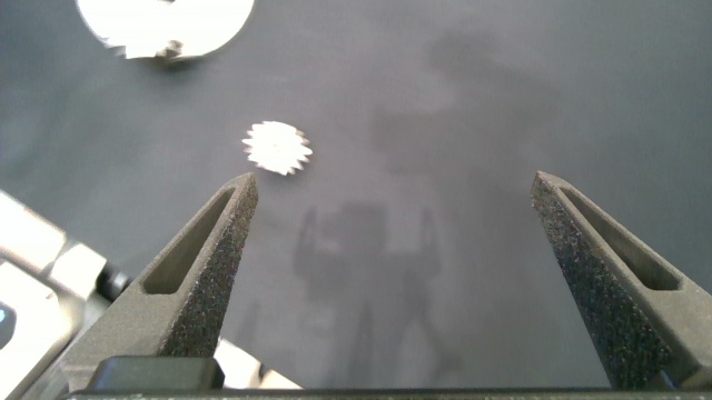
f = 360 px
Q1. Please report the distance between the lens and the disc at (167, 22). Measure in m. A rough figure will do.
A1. Roughly 0.32 m.

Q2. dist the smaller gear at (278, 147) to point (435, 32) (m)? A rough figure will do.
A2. Roughly 0.18 m.

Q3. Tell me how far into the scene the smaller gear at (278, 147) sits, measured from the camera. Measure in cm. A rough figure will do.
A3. Roughly 30 cm.

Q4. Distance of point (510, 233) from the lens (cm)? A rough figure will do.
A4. Roughly 33 cm.

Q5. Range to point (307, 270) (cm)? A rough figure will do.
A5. Roughly 33 cm.

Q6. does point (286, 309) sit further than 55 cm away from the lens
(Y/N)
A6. N.

